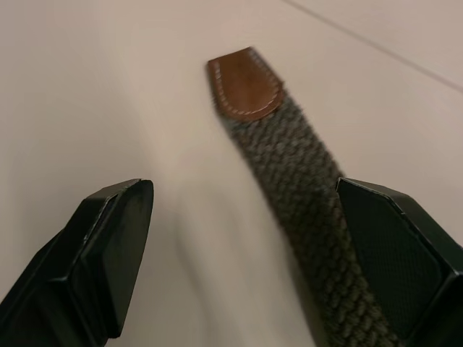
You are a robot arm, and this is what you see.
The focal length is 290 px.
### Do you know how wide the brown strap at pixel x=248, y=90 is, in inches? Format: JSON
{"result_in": 1.2}

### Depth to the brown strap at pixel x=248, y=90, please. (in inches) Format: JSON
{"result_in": 5.2}

